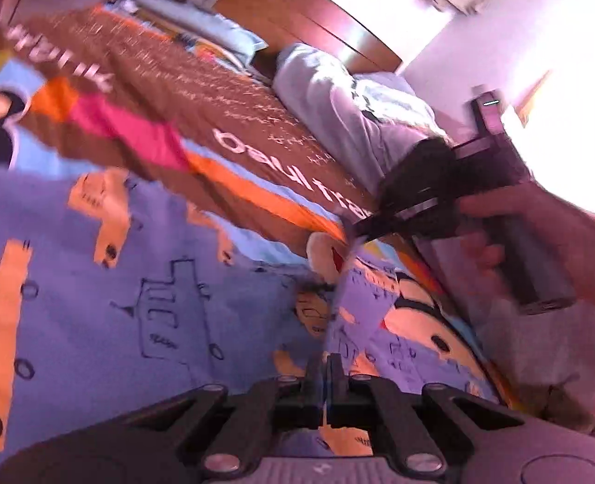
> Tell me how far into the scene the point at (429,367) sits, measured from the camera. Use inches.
About 12.6 in.
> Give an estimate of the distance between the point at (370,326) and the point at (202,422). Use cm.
Estimated: 25.2 cm.
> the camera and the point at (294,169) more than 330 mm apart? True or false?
true
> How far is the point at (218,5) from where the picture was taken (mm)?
Maybe 1333 mm.
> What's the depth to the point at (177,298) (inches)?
Around 7.1 in.
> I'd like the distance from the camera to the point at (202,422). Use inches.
About 2.8 in from the camera.
